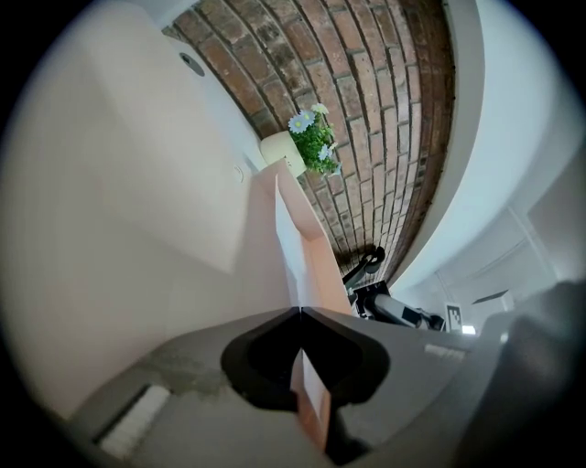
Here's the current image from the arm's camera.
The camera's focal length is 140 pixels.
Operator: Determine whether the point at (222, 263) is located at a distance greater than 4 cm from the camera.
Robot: yes
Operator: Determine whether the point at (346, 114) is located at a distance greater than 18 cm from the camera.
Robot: yes
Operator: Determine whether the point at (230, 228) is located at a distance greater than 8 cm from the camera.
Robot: yes
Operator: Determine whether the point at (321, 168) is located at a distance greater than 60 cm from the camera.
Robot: no
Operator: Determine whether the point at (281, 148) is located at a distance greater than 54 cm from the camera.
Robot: no
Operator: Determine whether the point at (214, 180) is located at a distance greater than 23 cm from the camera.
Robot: no
